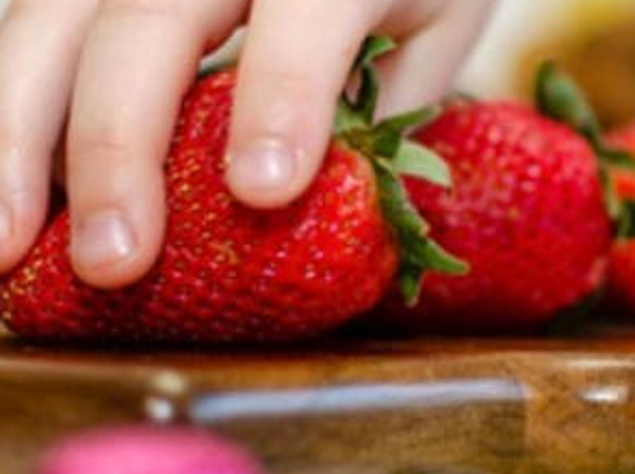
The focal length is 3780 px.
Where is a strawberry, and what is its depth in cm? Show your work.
Position in the image: (252, 245)
Endpoints: (9, 323), (443, 172)
Apparent span = √((443 − 9)² + (323 − 172)²) = 460 px
True span ≈ 5.6 cm
Depth = focal length × true span / apparent span = 3780 × 5.6 / 460 = 46.0 cm
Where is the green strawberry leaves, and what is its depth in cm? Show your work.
Position in the image: (395, 167)
Endpoints: (365, 40), (417, 299)
Apparent span = √((417 − 365)² + (299 − 40)²) = 264 px
True span ≈ 3.3 cm
Depth = focal length × true span / apparent span = 3780 × 3.3 / 264 = 47.2 cm
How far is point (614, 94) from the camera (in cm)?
82.9
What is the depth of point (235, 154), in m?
0.452
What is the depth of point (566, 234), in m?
0.499
